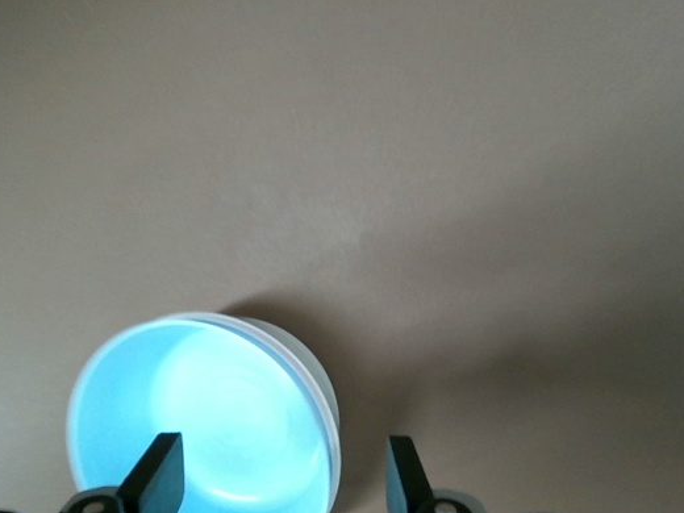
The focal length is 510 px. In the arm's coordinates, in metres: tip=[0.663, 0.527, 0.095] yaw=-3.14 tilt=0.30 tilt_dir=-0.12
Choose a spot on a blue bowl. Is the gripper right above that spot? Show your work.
Blue bowl: pixel (207, 449)
Spot straight below the gripper: (328, 407)
Offset right in the image ≈ -0.074 m
Offset up in the image ≈ -0.038 m
Image right, in the arm's axes = (cos(yaw), sin(yaw)) = (cos(-3.14), sin(-3.14)) = (-1.000, -0.002)
Image up, in the arm's axes = (-sin(yaw), cos(yaw)) = (0.002, -1.000)
Move = offset right · image right + offset up · image up = -0.074 · (-1.000, -0.002) + (-0.038) · (0.002, -1.000) = (0.074, 0.038) m
Goal = tip + move = (0.663, 0.527) + (0.074, 0.038) = (0.737, 0.565) m
Distance to move = √(0.074² + 0.038²) = 0.083 m
Lined up (within 0.02 m)? 0.083 ≥ 0.02, so no
